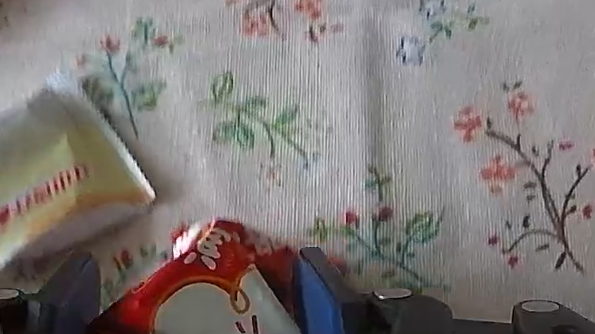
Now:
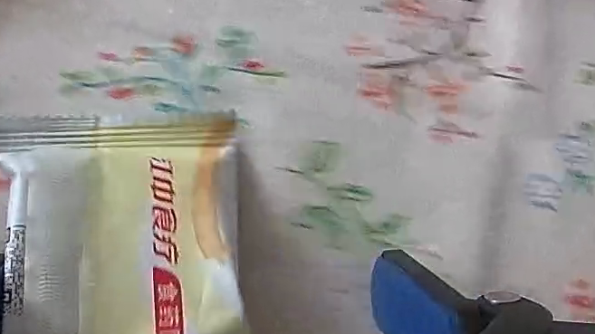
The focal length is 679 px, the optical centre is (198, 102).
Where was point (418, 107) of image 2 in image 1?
[291, 22]
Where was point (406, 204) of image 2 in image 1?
[294, 96]
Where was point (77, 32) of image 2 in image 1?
[33, 65]
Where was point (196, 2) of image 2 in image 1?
[110, 12]
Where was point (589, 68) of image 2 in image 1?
out of view
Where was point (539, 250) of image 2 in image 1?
[417, 95]
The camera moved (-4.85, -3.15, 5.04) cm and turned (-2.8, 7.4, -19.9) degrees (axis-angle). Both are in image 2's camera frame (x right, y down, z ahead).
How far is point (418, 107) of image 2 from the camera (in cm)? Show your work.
In image 1: (291, 22)
Lens distortion: too large to triangulate
Depth by eye ≈ 17.7 cm
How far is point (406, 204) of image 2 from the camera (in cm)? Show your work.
In image 1: (294, 96)
Lens distortion: too large to triangulate
Depth by eye ≈ 16.4 cm
